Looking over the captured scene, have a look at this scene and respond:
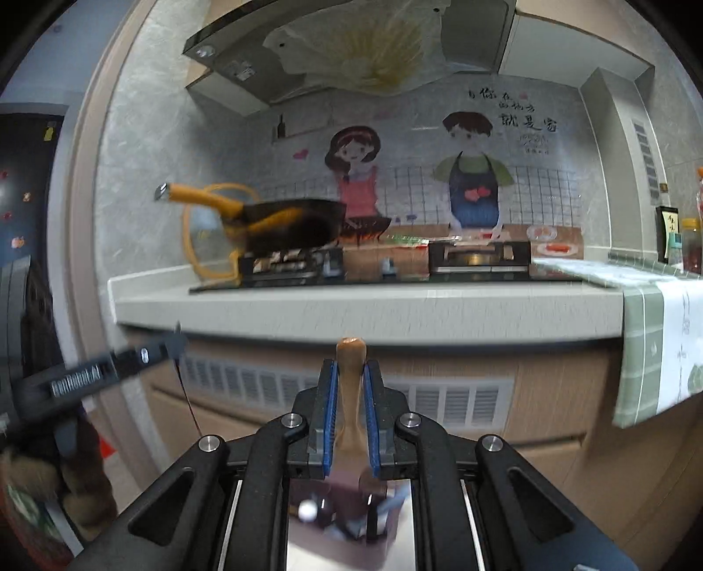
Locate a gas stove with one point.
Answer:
(374, 263)

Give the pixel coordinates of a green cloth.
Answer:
(659,342)

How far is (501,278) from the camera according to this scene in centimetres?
44.3

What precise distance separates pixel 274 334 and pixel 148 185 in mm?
618

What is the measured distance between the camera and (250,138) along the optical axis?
2.993 ft

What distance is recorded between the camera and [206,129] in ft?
2.340

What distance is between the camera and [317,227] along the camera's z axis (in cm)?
56.6

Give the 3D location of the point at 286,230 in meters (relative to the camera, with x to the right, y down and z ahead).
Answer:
(-0.128, -0.137, 0.527)

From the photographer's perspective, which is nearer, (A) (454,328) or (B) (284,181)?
(A) (454,328)

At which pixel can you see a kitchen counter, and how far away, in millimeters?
[352, 307], 289 millimeters

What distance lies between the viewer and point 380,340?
0.939ft

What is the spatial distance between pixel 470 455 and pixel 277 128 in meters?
1.117

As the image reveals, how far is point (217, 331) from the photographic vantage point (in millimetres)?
356

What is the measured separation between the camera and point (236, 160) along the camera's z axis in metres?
0.889

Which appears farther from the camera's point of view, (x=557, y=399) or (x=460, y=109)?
(x=460, y=109)

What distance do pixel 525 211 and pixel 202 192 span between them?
2.848ft

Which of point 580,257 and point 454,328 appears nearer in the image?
point 454,328

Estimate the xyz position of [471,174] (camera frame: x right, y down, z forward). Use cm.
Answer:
(38.3, -38.7, 72.3)

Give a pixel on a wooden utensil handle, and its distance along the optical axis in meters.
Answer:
[350,377], 0.122 meters

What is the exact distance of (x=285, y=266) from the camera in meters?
0.622

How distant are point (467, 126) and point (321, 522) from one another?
101.8 centimetres
